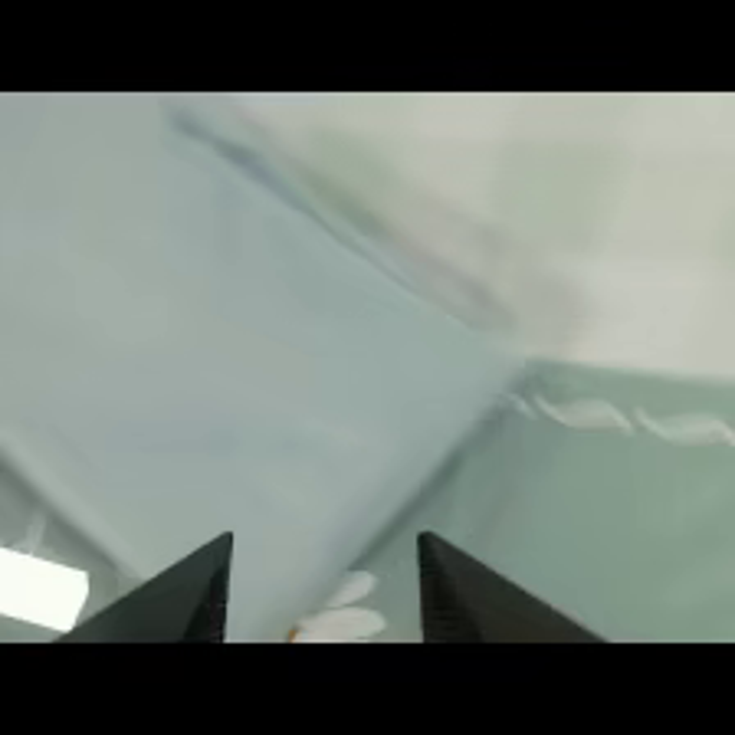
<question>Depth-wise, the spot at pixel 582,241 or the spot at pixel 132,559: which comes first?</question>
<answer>The spot at pixel 582,241 is the nearer one.</answer>
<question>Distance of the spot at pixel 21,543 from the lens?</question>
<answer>That's 41.7 centimetres.</answer>
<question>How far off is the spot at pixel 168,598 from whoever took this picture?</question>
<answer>I'd estimate 14.8 centimetres.</answer>
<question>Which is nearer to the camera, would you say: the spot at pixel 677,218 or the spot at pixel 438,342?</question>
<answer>The spot at pixel 677,218 is in front.</answer>
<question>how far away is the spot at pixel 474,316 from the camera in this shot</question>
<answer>It's 28.8 centimetres away.</answer>
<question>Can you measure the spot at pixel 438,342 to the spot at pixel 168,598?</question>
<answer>Close to 17.8 centimetres.</answer>
